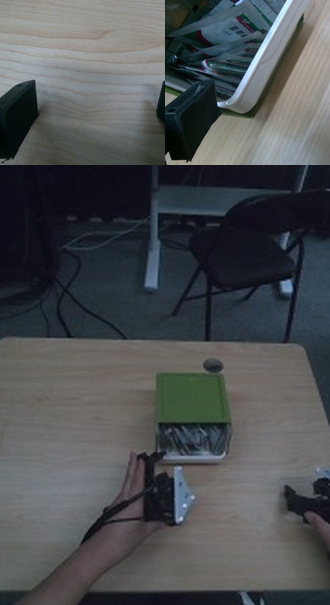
What depth does the camera see the spot at (311, 112) at in m? Format: JSON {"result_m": 0.128}
Say how much deeper the spot at (227, 129) sits than the spot at (295, 109). Report lengths in m. Format: JSON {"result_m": 0.057}
Tell me which of the spot at (300, 28) and the spot at (324, 54) is more distant from the lens. Format: JSON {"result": "spot at (300, 28)"}
Depth reading at the spot at (256, 152) in m? Format: JSON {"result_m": 0.152}
Estimate the distance that separates the spot at (256, 152) and the spot at (324, 54). Report lengths in m. Format: JSON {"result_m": 0.123}
depth of the spot at (279, 81)
Report lengths in m. Format: JSON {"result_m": 0.170}
